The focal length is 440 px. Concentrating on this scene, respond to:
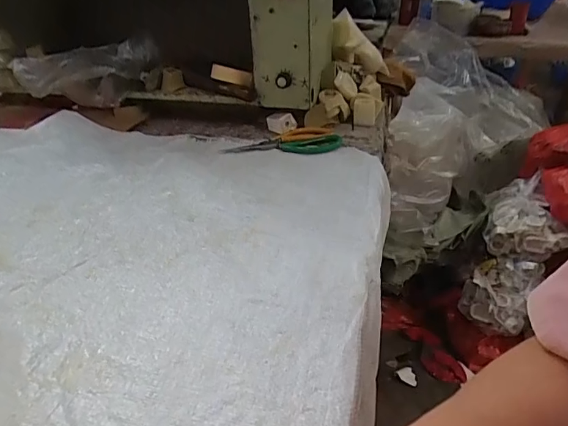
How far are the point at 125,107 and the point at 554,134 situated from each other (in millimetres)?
1130

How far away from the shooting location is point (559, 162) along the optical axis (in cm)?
122.6

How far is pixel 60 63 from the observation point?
0.789 metres

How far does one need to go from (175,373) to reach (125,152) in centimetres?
46.5

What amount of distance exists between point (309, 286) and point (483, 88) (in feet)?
4.249

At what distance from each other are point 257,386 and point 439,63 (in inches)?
57.43

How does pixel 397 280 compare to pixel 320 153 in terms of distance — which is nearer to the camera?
pixel 320 153

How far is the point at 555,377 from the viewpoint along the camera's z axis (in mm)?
268

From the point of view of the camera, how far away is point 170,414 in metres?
0.323

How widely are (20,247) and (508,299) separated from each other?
111.7 cm

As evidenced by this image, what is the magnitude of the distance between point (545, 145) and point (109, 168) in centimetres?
116.9

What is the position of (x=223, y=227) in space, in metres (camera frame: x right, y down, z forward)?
(-0.072, 0.017, 0.528)

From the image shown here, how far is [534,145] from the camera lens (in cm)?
130.9

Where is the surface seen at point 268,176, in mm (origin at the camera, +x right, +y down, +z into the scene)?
(-23, -53, 634)

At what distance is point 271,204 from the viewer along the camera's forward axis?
57.3 centimetres

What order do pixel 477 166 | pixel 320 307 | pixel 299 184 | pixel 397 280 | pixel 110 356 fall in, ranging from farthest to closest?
pixel 477 166 → pixel 397 280 → pixel 299 184 → pixel 320 307 → pixel 110 356

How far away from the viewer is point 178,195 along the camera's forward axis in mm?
597

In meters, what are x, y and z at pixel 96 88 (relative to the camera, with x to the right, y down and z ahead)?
(-0.352, -0.235, 0.831)

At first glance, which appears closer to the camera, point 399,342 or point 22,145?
point 22,145

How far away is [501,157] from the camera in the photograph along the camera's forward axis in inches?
55.30

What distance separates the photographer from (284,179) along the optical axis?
623 millimetres

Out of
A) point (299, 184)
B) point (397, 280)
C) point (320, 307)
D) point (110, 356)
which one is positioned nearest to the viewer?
point (110, 356)

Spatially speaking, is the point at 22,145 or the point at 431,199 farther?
the point at 431,199
